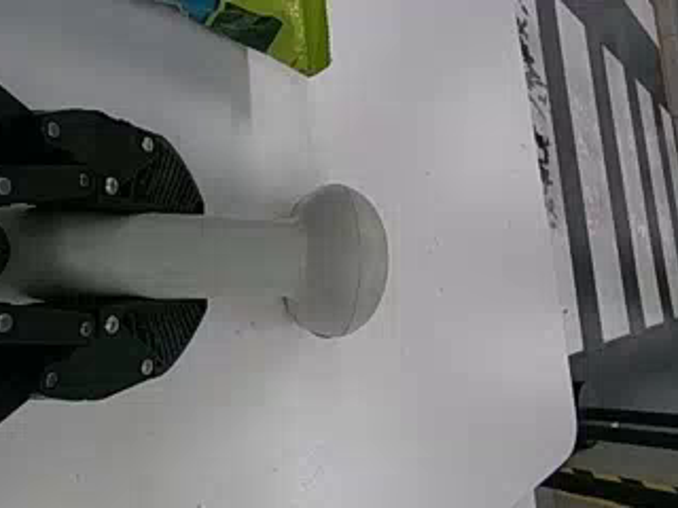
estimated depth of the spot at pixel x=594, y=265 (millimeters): 2734
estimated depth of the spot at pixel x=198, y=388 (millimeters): 204
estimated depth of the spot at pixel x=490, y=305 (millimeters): 387
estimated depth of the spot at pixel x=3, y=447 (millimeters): 155
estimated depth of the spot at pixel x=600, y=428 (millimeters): 1885
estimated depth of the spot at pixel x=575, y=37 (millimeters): 3116
